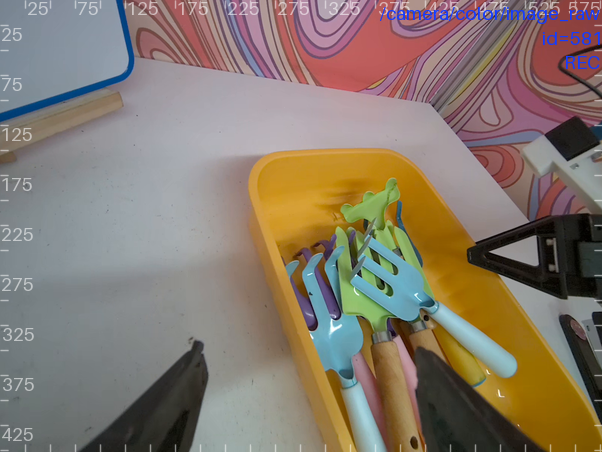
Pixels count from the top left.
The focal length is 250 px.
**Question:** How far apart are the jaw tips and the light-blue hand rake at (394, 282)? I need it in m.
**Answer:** 0.190 metres

